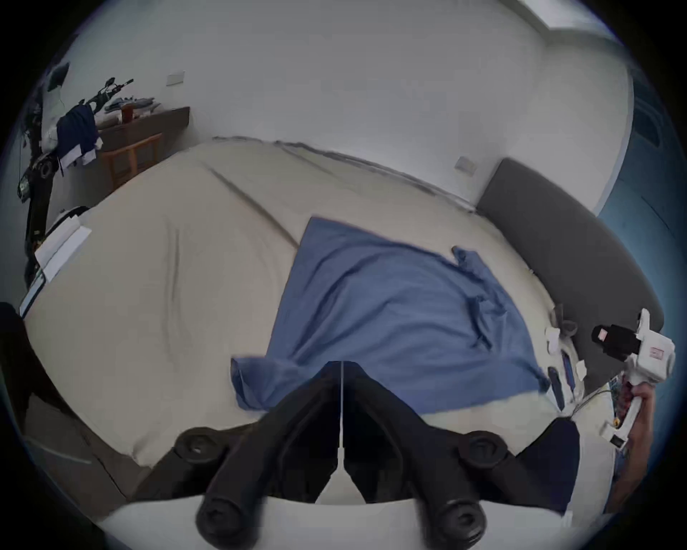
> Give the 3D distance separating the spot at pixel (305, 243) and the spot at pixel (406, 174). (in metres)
1.162 m.
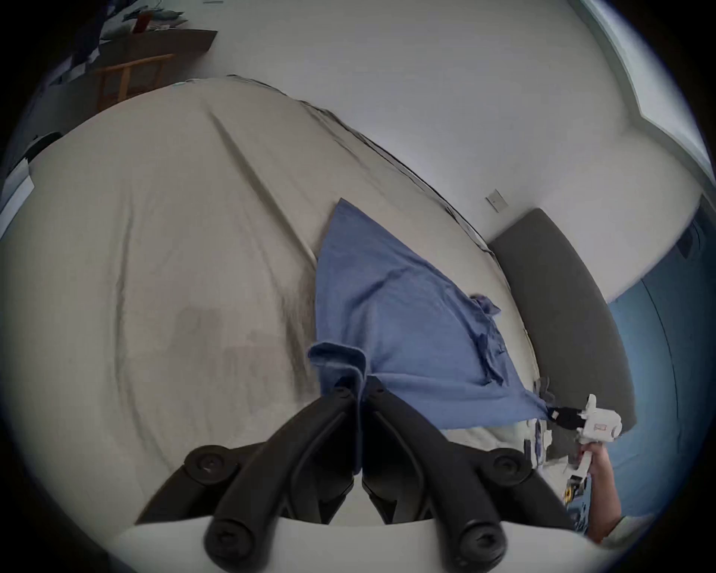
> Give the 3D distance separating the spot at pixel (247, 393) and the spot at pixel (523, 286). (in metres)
1.411 m.
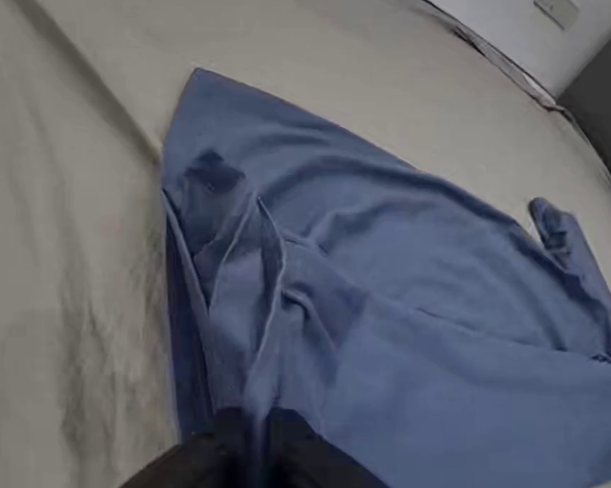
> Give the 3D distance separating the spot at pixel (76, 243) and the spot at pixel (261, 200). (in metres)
0.119 m.
